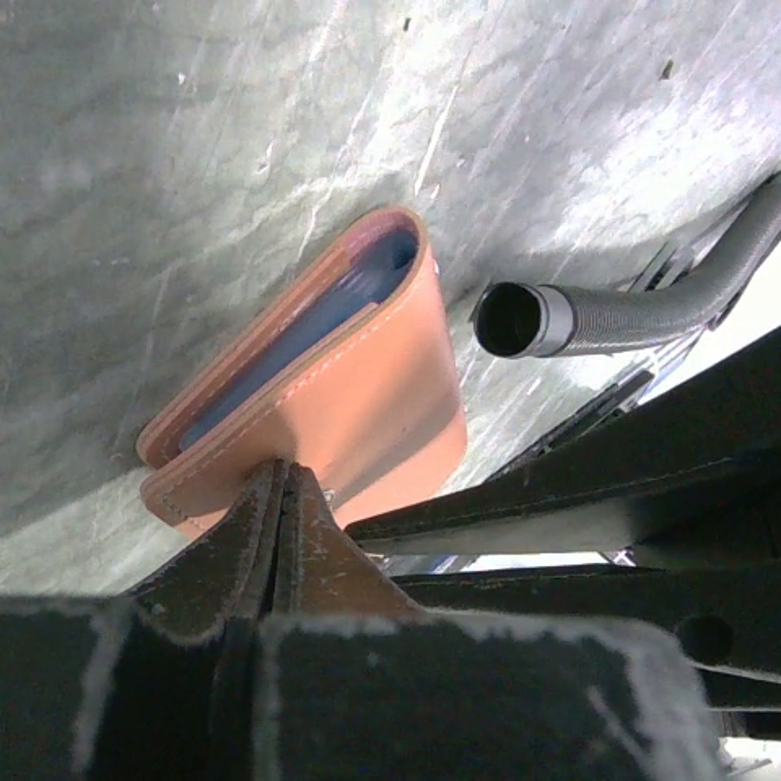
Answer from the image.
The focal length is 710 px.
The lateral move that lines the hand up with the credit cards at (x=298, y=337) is 0.2 cm to the right.
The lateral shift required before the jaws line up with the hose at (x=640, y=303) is 13.7 cm to the right.
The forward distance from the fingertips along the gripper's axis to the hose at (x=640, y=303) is 13.0 cm.
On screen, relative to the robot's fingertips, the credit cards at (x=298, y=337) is higher.
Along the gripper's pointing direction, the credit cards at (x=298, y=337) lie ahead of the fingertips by 1.9 cm.
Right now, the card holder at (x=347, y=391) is 2.2 cm from the gripper tips.
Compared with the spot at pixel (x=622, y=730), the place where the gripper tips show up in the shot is higher.
